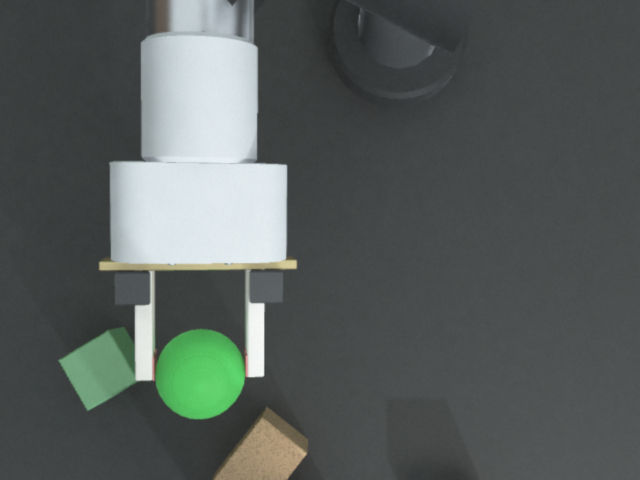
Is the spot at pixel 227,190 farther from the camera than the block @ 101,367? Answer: No
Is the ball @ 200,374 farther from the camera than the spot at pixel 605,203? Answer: No
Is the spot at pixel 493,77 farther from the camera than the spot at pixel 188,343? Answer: Yes
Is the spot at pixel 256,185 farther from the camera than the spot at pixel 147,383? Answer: No
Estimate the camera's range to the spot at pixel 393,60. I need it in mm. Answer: That's 545 millimetres.
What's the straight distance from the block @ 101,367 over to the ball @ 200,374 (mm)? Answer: ~145 millimetres
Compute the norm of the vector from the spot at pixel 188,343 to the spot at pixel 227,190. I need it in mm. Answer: About 98 millimetres apart.
